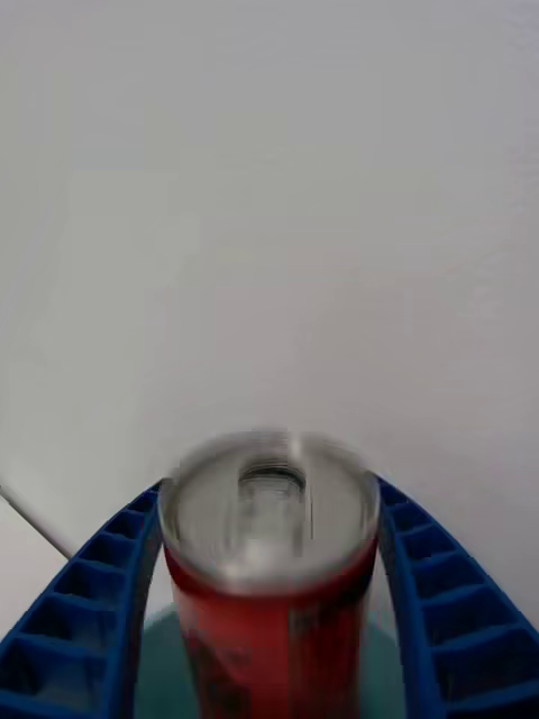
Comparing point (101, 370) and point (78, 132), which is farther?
point (101, 370)

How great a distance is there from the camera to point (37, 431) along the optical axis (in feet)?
1.560

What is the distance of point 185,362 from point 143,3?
17.7cm

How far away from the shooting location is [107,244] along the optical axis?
27.2 cm

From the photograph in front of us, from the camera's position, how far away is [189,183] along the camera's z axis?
21.5cm

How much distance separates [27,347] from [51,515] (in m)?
0.253

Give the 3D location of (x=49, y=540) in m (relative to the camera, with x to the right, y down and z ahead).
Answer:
(-0.279, 0.231, 0.568)

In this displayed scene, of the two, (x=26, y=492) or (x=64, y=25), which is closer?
(x=64, y=25)

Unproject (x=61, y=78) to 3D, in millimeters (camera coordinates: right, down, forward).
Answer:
(-114, -159, 243)

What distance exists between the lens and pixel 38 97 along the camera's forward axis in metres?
0.263

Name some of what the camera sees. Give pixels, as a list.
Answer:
- red aluminum can (270, 584)

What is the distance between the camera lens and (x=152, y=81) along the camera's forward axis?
20.4 centimetres

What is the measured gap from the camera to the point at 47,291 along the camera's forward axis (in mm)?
345

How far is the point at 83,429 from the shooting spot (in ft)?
1.303

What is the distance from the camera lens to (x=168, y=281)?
0.250 metres

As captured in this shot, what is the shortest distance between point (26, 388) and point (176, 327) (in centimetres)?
27.5

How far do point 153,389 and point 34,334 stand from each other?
0.160 m

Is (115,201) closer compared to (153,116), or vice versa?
(153,116)
